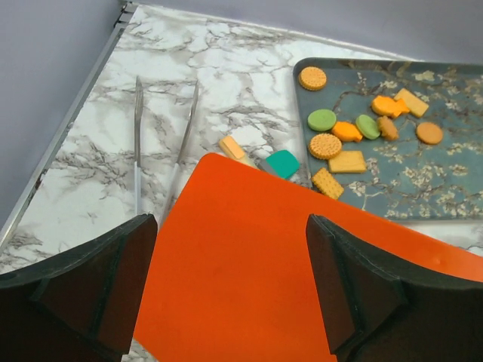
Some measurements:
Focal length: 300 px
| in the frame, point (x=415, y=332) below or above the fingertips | below |
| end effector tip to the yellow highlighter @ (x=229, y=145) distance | 0.30 meters |
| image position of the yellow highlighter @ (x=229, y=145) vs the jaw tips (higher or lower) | higher |
